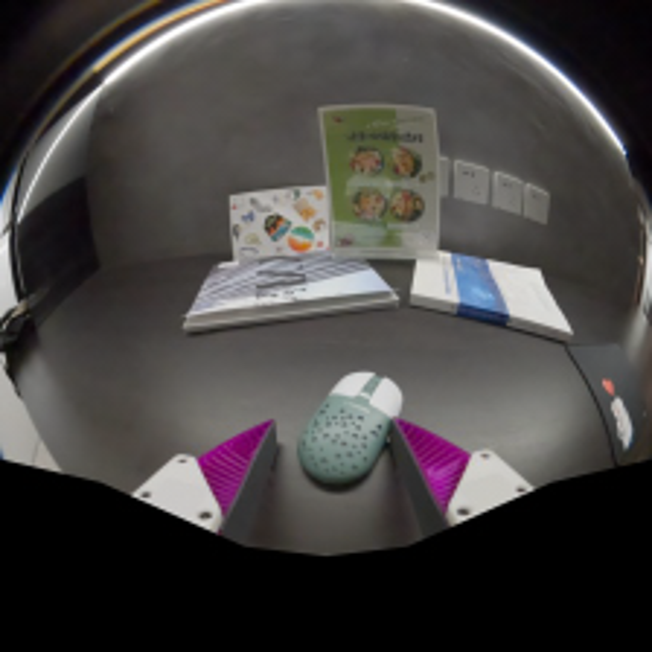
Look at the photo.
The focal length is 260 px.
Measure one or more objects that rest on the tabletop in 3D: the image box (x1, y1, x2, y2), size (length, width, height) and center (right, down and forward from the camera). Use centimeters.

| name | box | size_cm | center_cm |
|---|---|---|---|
| green computer mouse | [300, 373, 402, 486] | [8.8, 5.0, 4.4] | [1.9, 7.8, 17.3] |

